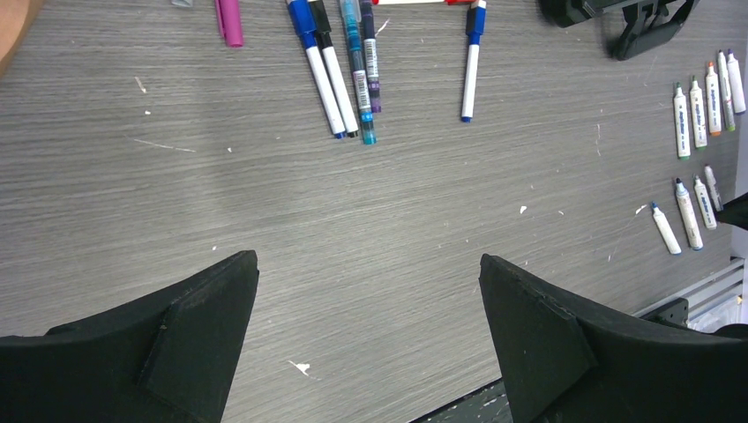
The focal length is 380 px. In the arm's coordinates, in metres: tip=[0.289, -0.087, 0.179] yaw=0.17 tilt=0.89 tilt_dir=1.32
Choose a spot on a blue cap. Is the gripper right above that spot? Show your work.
Blue cap: at (304, 31)
Spot straight below the gripper: (273, 221)
Offset right in the image: about 0.021 m
Offset up in the image: about 0.141 m
Image right, in the arm's axes = (cos(yaw), sin(yaw)) = (cos(0.17), sin(0.17)) = (0.986, 0.169)
Image up, in the arm's axes = (-sin(yaw), cos(yaw)) = (-0.169, 0.986)
Move = offset right * image right + offset up * image up = 0.021 * (0.986, 0.169) + 0.141 * (-0.169, 0.986) = (-0.003, 0.143) m
Target = tip + move = (0.289, -0.087) + (-0.003, 0.143) = (0.286, 0.056) m
Length of the move = sqrt((-0.003)^2 + 0.143^2) = 0.143 m
Lined up (within 0.02 m)? 0.143 >= 0.02, so no
